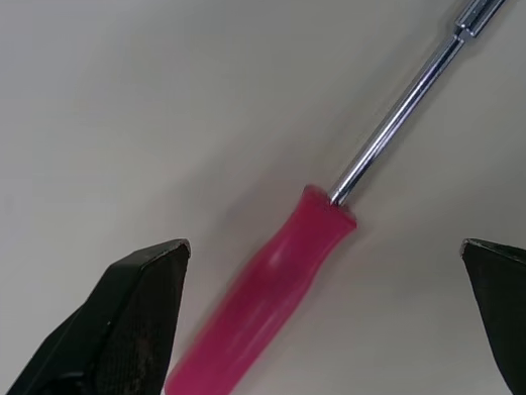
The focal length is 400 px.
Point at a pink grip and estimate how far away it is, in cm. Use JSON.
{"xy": [265, 295], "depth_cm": 12.1}
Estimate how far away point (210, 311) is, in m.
0.133
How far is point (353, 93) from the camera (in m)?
0.114
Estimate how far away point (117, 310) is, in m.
0.063
